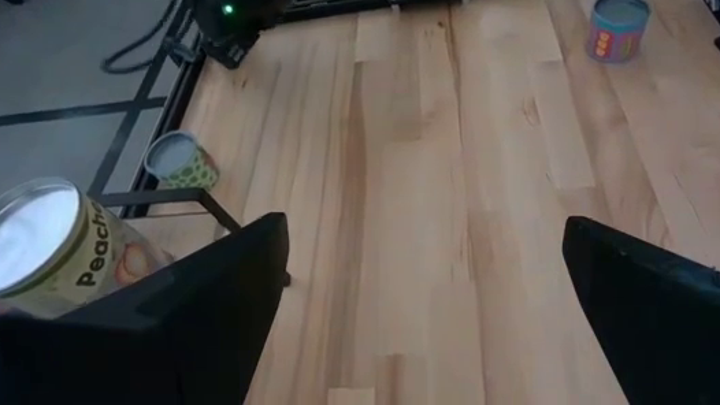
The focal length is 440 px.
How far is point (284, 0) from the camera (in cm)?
50.1
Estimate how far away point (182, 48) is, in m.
0.68
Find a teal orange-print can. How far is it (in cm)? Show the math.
Position in the image: (622, 10)
Endpoints: (592, 19), (641, 36)
Size in the image = √((641 − 592)² + (36 − 19)²) = 52 px
Physical size ≈ 5.9 cm
Depth = focal length × physical size / size in the image = 440 × 5.9 / 52 = 49.9 cm
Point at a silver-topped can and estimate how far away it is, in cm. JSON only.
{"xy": [51, 252], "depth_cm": 21.9}
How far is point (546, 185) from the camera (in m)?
0.46
